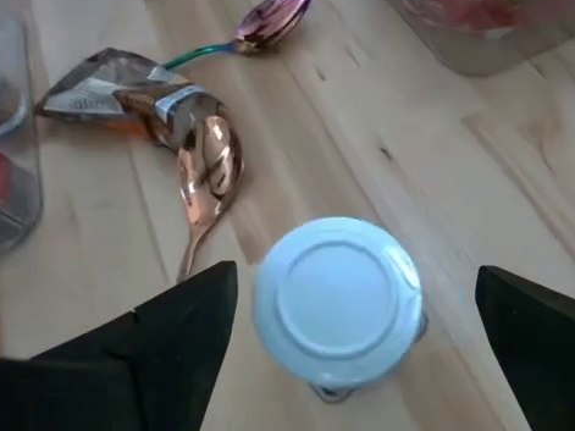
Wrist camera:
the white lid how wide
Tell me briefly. I'd put it at 5 cm.
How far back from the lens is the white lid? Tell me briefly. Estimated at 11 cm.
